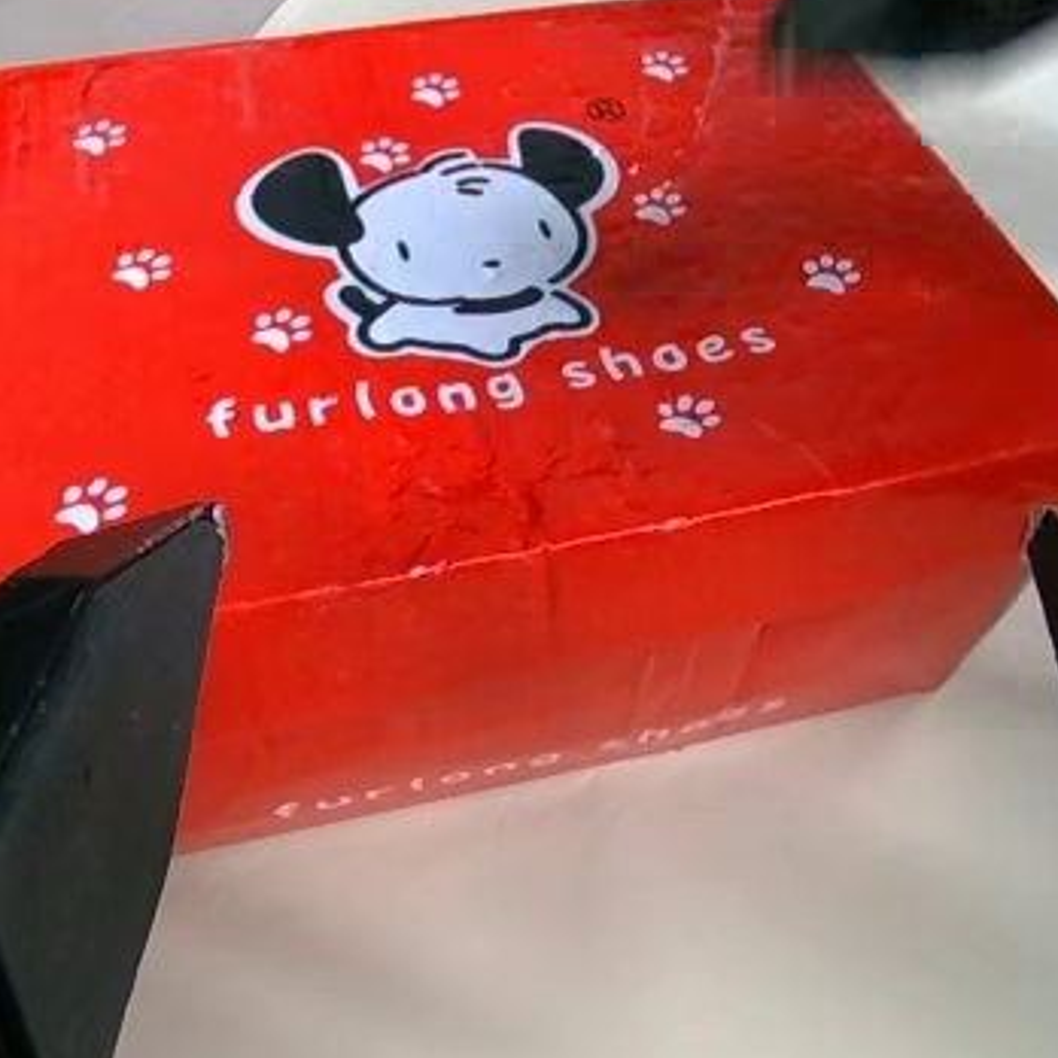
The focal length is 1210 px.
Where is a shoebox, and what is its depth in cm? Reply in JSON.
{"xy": [624, 408], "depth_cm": 19.8}
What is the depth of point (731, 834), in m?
0.241
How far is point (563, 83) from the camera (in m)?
0.258
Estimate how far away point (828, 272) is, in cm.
22.2
